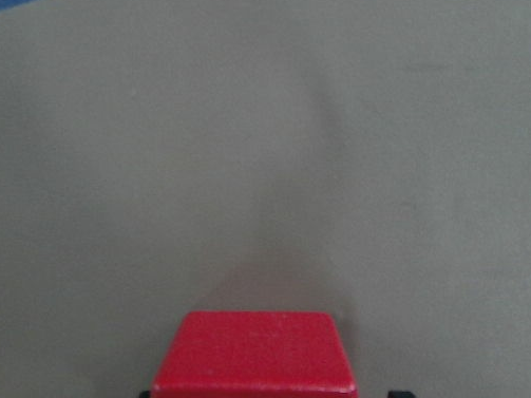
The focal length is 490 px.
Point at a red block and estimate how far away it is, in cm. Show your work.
Location: (226, 355)
Edge pixels: (168, 354), (344, 354)
Apparent size = 344 − 168 = 176 px
True size ≈ 4.8 cm
Depth = focal length × true size ÷ apparent size = 490 × 4.8 ÷ 176 = 13.4 cm
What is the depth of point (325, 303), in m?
0.17
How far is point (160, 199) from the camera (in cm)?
17.1
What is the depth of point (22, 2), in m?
0.17
